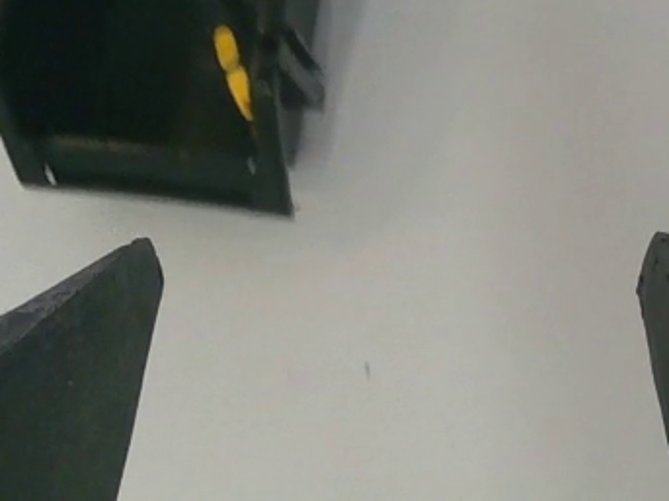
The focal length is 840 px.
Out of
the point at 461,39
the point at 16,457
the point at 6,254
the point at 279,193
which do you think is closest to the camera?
the point at 16,457

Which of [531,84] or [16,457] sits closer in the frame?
[16,457]

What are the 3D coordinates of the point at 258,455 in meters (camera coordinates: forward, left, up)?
(0.357, 0.030, -0.082)

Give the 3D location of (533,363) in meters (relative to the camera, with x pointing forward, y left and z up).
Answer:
(0.336, -0.080, -0.045)

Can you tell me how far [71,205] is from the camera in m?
0.38

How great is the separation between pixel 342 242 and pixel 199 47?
110 millimetres

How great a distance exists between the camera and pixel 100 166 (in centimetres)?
34.5

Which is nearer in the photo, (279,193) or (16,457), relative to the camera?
(16,457)

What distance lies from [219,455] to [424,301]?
4.14 inches

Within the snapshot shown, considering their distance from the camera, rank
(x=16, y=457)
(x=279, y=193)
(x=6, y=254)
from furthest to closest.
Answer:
(x=6, y=254) → (x=279, y=193) → (x=16, y=457)

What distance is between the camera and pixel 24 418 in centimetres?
10.2

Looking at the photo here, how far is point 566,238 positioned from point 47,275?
0.737 ft

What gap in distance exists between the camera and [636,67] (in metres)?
0.34

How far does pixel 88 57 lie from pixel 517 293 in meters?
0.21

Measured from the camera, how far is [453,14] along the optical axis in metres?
0.35

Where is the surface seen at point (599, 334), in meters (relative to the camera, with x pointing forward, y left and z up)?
(0.332, -0.106, -0.033)

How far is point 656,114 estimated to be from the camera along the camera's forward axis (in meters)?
0.34

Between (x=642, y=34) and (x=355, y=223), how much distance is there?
0.14 metres

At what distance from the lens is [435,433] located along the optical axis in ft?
1.12

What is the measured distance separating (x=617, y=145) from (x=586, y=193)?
24 millimetres

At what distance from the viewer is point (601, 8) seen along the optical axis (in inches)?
13.49

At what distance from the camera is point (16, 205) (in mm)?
390

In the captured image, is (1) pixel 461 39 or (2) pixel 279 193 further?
(1) pixel 461 39
